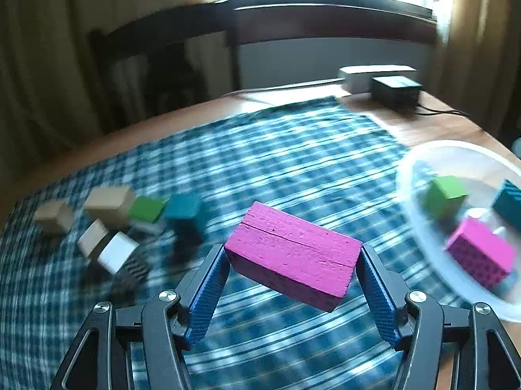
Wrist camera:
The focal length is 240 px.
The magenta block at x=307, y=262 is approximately 3.7 cm in width.
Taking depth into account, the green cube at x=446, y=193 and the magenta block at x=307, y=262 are 15.6 cm apart.
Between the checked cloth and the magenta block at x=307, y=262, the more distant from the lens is the checked cloth.
